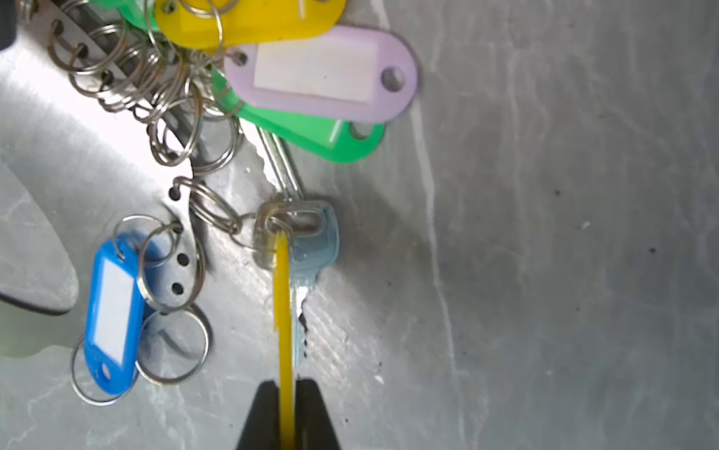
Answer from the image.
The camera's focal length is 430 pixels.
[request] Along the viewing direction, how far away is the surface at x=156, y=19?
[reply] Approx. 98 mm
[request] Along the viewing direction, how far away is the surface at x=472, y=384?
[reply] Approx. 140 mm
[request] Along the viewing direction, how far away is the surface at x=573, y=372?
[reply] Approx. 137 mm
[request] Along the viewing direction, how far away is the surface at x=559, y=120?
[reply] Approx. 115 mm
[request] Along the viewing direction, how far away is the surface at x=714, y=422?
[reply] Approx. 140 mm
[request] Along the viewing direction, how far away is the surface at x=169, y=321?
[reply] Approx. 137 mm
